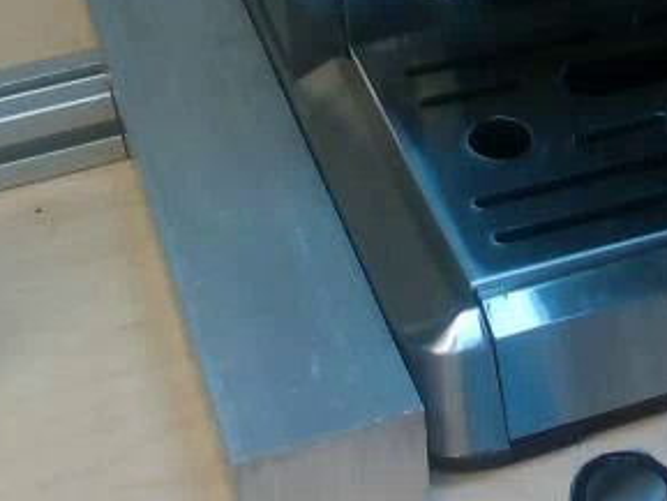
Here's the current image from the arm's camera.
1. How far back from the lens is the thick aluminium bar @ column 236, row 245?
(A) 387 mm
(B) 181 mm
(A)
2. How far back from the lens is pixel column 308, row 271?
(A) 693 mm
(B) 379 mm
(B)
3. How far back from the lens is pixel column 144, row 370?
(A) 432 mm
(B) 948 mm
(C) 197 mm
(A)
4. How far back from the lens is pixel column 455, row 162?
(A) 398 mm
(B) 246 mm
(A)
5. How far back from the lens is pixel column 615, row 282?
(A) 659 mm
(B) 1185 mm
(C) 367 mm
(C)
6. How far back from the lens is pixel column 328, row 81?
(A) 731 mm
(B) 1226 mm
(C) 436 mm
(C)
